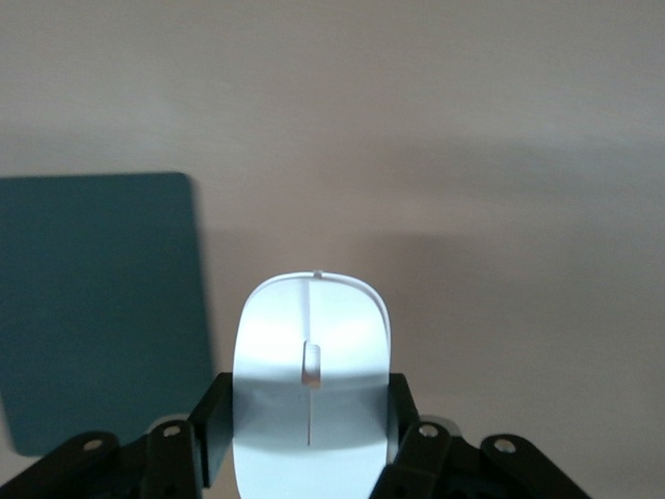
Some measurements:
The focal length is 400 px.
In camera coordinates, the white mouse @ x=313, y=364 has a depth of 142 mm.
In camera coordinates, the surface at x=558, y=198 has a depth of 253 mm.
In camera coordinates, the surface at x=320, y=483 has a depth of 152 mm.
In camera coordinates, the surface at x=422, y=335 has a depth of 277 mm.
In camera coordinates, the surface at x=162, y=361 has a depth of 280 mm.
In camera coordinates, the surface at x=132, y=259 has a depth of 261 mm.
